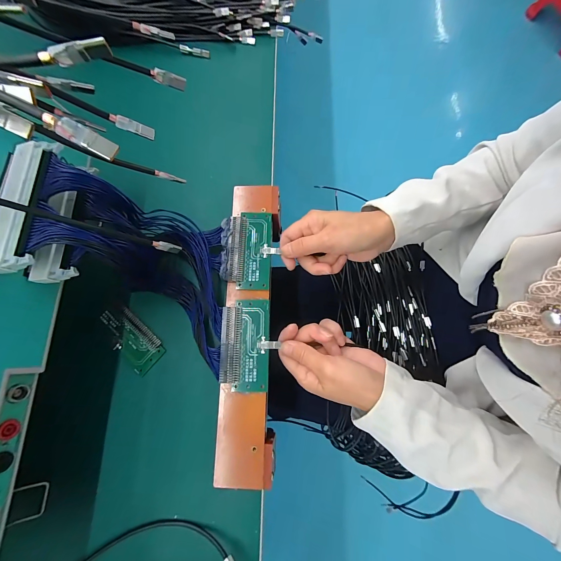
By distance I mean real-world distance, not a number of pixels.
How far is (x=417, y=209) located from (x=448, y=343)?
0.641ft

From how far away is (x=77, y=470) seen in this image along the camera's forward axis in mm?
290

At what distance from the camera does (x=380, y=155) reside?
7.443 feet

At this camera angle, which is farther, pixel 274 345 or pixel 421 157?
pixel 421 157

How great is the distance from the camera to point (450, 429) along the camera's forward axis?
0.258m

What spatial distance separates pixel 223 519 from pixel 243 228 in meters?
0.310

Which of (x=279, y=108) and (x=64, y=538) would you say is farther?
(x=279, y=108)

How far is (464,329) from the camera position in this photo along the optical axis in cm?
36.4

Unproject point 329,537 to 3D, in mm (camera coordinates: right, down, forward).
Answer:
(220, 1145, 1202)

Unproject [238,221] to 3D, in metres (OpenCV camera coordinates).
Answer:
(-0.051, -0.072, 0.330)

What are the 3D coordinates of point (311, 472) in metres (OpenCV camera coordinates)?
(0.165, 1.008, 1.418)

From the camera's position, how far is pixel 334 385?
0.863 feet

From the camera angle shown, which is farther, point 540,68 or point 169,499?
point 540,68

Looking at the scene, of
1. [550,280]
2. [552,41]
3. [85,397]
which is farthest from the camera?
[552,41]

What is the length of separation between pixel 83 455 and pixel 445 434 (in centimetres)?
37.7

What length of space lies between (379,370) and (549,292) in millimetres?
147

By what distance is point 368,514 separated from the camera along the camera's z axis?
134.4 cm

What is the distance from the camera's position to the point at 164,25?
0.414 m

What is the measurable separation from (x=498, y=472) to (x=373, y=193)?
91.46 inches

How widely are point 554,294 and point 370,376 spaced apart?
0.150 metres

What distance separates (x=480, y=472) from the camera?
0.799 ft

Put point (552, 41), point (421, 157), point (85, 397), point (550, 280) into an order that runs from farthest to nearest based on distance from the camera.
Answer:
1. point (421, 157)
2. point (552, 41)
3. point (85, 397)
4. point (550, 280)

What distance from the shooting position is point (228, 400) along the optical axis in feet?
0.942
